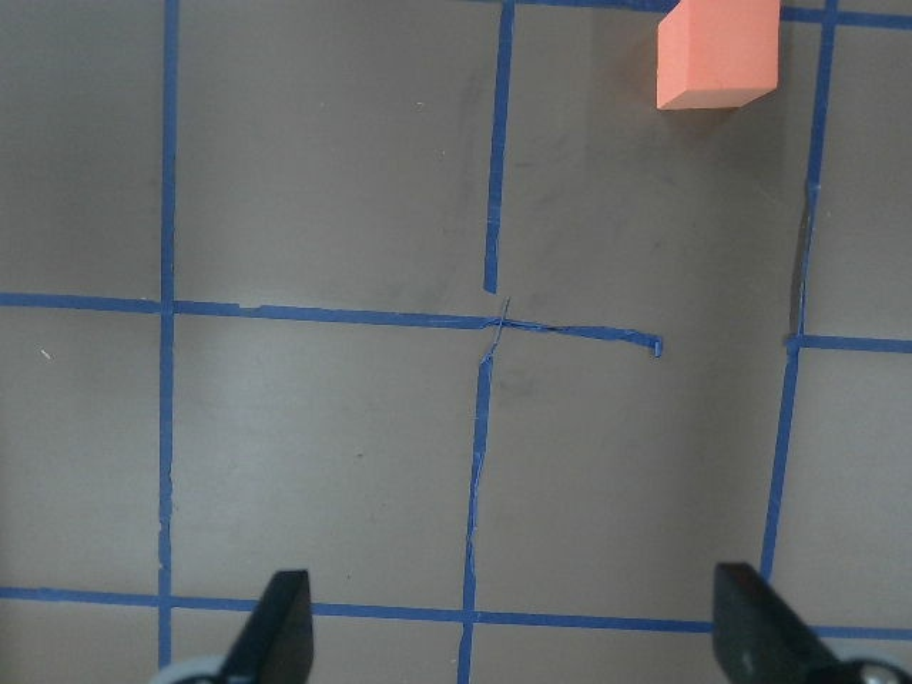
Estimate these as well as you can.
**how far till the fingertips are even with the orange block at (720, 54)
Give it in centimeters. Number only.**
29.2

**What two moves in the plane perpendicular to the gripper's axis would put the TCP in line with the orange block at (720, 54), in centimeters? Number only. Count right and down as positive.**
[+15.4, -21.6]

